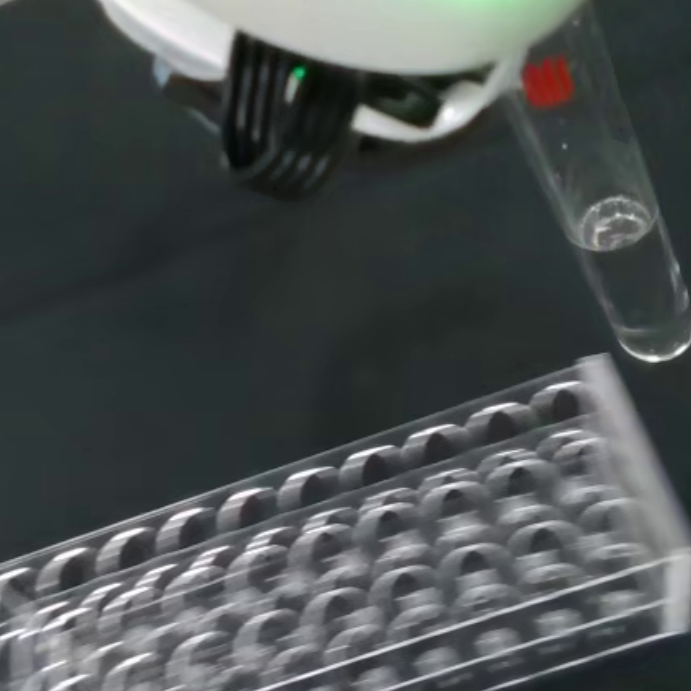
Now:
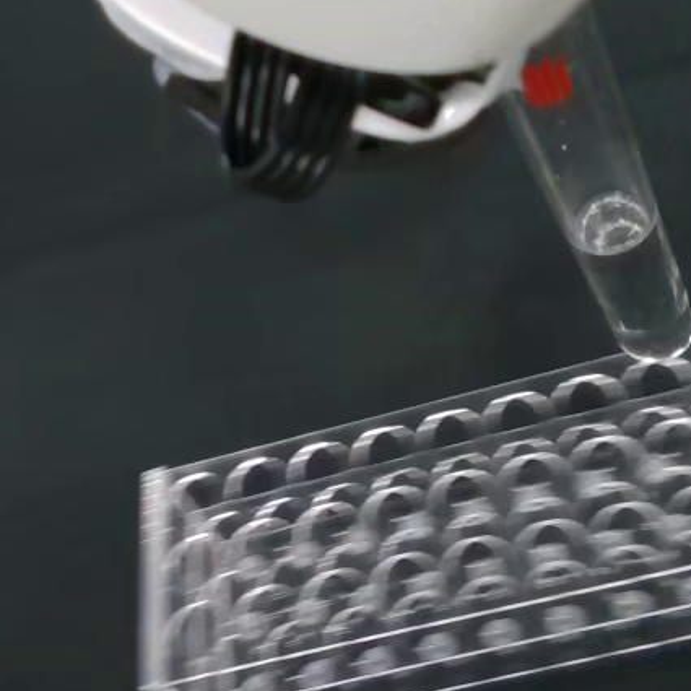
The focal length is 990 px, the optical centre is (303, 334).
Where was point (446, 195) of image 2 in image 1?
[281, 275]
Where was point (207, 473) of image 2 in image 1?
[24, 569]
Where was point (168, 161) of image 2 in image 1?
[24, 255]
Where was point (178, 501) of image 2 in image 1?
out of view
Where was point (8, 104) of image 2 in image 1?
out of view
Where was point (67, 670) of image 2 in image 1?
out of view
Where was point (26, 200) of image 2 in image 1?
out of view
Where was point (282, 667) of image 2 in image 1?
out of view
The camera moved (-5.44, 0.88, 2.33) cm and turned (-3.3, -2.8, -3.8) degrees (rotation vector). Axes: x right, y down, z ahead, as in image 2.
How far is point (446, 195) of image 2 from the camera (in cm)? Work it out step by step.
Same point in image 1: (281, 275)
Lens distortion: small
With the camera's turn undone = (281, 275) rotated by (3.3, 2.8, 3.8) degrees = (335, 218)
Shift in x = 335 − 446 = -111 px
Pixels from centre = 335 − 303 = 32 px
Depth = (focal length × move right − pixels from centre × move ahead) ÷ shift = (990 × (-5.44) − 32 × 2.33) ÷ (-111) = (-5385.6 − 74.56) ÷ (-111) = -5460.16 ÷ (-111) = 49.2 cm
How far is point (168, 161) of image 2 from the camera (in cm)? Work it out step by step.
Same point in image 1: (24, 255)
Lens distortion: small
With the camera's turn undone = (24, 255) rotated by (3.3, 2.8, 3.8) degrees = (82, 182)
Shift in x = 82 − 168 = -86 px
Pixels from centre = 82 − 303 = -221 px
Depth = (focal length × move right − pixels from centre × move ahead) ÷ shift = (990 × (-5.44) − (-221) × 2.33) ÷ (-86) = (-5385.6 − (-514.93)) ÷ (-86) = -4870.67 ÷ (-86) = 56.6 cm
